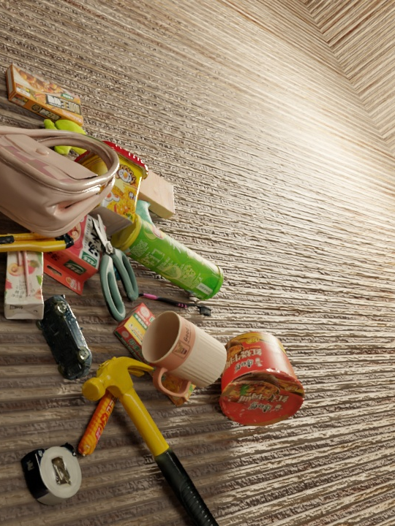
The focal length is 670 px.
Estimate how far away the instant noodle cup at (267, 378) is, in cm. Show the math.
Edges: (259, 331), (259, 425)
True size across the view ≈ 15.9 cm
Size in pixels = 425 − 331 = 94 px
Depth = focal length × true size / size in pixels = 670 × 15.9 / 94 = 113.3 cm
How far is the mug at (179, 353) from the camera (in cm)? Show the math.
Edges: (146, 329), (219, 378)
True size across the view ≈ 13.2 cm
Size in pixels = √((219 − 146)² + (378 − 329)²) = 88 px
Depth = focal length × true size / size in pixels = 670 × 13.2 / 88 = 100.5 cm
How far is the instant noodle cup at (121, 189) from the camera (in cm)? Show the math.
Edges: (86, 151), (128, 225)
True size across the view ≈ 14.3 cm
Size in pixels = √((128 − 86)² + (225 − 151)²) = 85 px
Depth = focal length × true size / size in pixels = 670 × 14.3 / 85 = 112.7 cm
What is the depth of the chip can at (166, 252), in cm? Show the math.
Edges: (123, 229), (219, 291)
True size across the view ≈ 20.2 cm
Size in pixels = √((219 − 123)² + (291 − 229)²) = 114 px
Depth = focal length × true size / size in pixels = 670 × 20.2 / 114 = 118.7 cm
